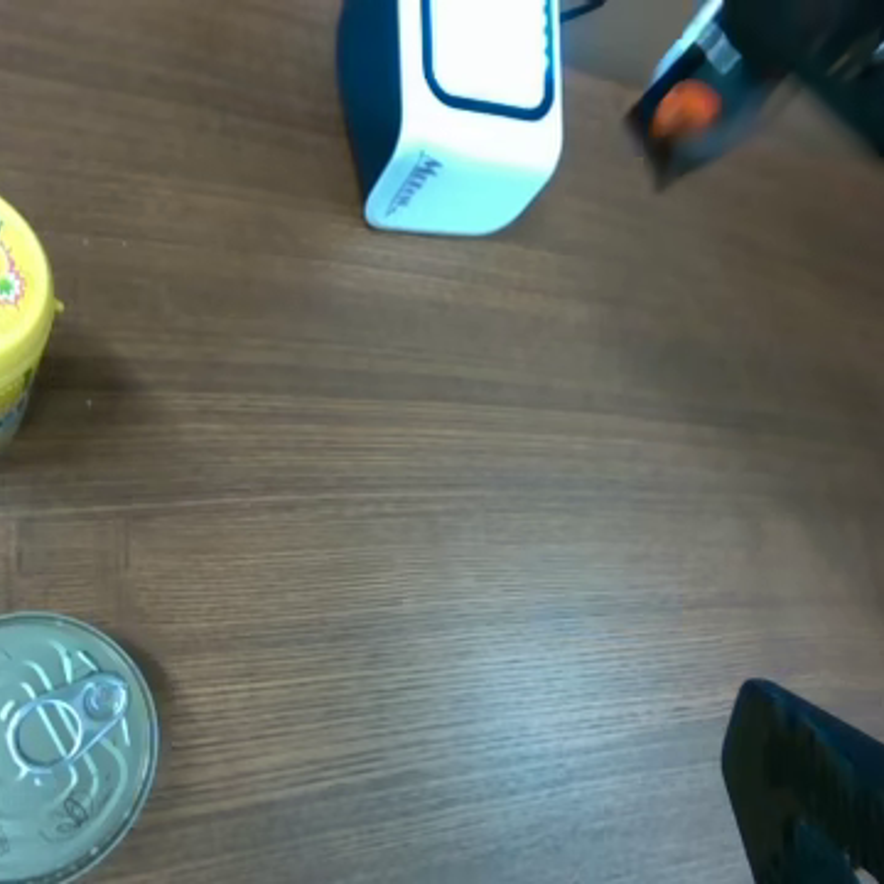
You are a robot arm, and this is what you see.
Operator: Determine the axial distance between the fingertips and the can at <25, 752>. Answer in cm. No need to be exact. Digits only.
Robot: 9
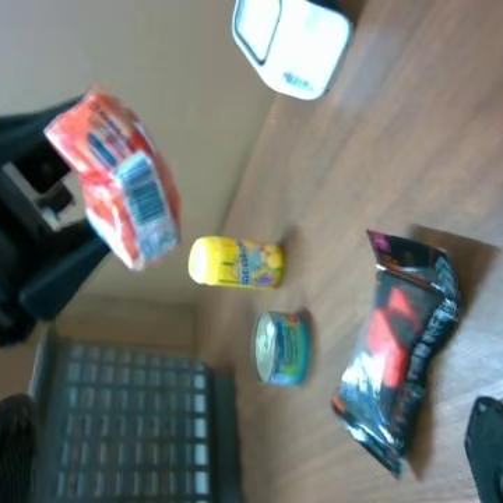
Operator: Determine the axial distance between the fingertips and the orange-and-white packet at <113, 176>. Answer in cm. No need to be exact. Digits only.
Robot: 9
